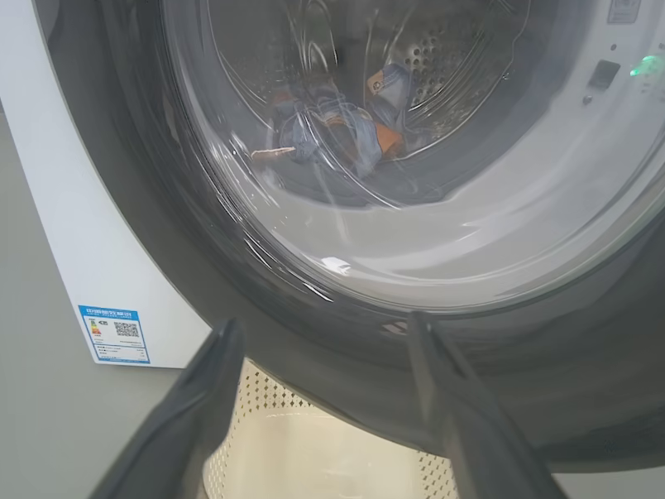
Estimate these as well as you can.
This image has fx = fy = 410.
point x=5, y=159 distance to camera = 84 cm
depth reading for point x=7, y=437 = 45 cm
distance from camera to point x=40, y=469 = 44 cm
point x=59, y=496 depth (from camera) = 42 cm
